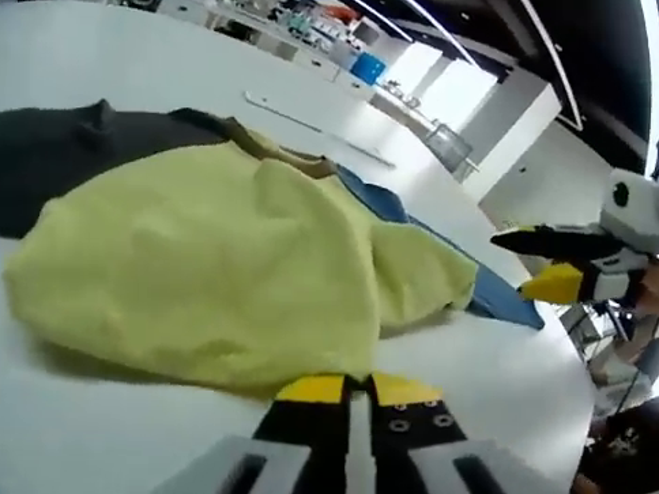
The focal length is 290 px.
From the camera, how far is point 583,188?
3.320 meters

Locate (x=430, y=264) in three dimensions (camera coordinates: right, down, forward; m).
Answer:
(0.077, 0.013, 0.209)

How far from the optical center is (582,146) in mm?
3322

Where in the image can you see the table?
(31, 437)

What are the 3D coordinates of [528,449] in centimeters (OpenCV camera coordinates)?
(17.5, 18.5, 16.2)

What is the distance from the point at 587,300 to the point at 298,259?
20.5 cm

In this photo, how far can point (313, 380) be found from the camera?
11.0 cm

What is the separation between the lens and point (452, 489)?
0.135 ft

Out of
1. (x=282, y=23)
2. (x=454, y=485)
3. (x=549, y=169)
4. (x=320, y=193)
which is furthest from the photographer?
(x=282, y=23)

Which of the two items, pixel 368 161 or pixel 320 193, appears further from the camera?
pixel 368 161

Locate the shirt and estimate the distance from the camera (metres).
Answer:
(221, 267), 0.136 metres

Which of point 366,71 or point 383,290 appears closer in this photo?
point 383,290

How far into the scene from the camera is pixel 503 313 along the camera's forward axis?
0.326 m

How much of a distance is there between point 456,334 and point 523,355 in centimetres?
14.8

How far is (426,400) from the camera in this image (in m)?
0.084

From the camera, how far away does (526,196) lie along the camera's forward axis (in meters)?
4.150

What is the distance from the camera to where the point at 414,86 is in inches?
222.00

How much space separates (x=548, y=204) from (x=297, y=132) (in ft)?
16.853

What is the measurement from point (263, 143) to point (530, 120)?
4761 millimetres
